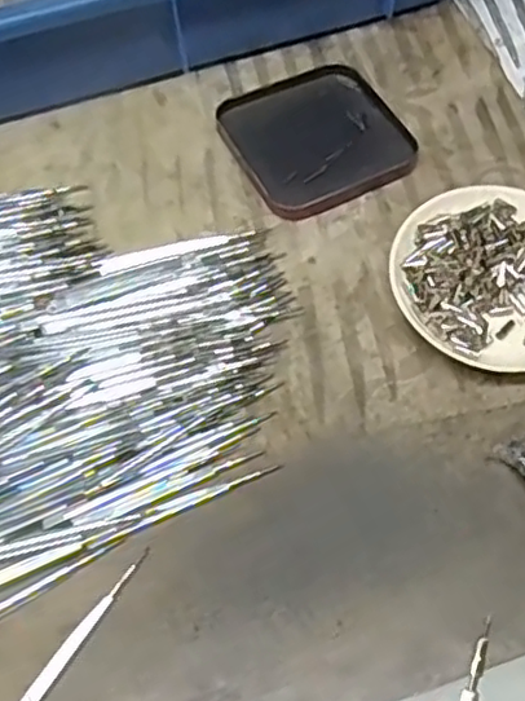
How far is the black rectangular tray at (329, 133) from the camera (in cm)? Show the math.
Edges: (242, 170), (390, 108)
Actual size ~ 10.1 cm
Size in the image = sqrt((390 - 242)**2 + (170 - 108)**2) = 160 px
Focal length ~ 780 px
Depth = focal length * actual size / size in the image = 780 * 10.1 / 160 = 49.2 cm
